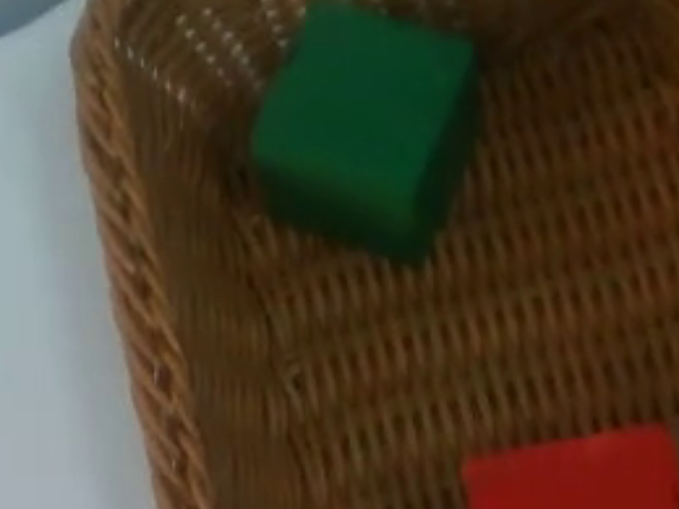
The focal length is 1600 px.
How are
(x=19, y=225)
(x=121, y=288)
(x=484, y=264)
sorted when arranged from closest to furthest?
1. (x=121, y=288)
2. (x=484, y=264)
3. (x=19, y=225)

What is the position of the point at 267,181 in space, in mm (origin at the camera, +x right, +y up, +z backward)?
(-20, 20, -445)

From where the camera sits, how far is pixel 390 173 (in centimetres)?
42.0

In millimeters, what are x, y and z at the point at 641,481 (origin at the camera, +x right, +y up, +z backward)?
(70, -53, -375)

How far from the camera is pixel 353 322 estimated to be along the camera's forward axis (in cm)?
45.9

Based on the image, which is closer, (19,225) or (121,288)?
(121,288)

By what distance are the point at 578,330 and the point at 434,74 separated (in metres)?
0.083

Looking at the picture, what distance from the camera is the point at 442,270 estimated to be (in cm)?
46.3

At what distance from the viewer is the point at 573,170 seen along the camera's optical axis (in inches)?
18.52

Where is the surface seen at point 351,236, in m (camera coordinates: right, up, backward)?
(0.003, 0.005, -0.460)

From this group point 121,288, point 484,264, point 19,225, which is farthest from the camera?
point 19,225

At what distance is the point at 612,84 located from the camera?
0.480 m

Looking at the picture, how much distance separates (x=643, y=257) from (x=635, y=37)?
7.1 centimetres

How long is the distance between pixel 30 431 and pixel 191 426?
93 mm

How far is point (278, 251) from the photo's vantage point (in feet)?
1.546

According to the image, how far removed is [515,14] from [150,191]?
0.428 feet

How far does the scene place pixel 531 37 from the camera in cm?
48.8

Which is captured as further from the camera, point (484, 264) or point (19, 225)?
point (19, 225)

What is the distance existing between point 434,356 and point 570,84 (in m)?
0.095

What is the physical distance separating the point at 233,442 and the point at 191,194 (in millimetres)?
82

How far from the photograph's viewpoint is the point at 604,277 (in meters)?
0.455

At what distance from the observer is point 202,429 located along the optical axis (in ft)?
1.301
